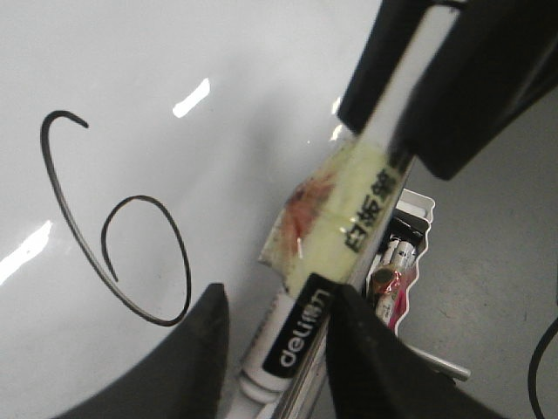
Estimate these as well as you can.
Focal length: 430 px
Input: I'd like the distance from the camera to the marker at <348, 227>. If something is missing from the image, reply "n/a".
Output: 10.6 centimetres
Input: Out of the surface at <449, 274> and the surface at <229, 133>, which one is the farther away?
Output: The surface at <449, 274>
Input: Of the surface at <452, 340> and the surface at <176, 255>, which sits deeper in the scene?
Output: The surface at <452, 340>
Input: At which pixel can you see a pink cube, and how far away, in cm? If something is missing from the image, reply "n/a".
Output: n/a
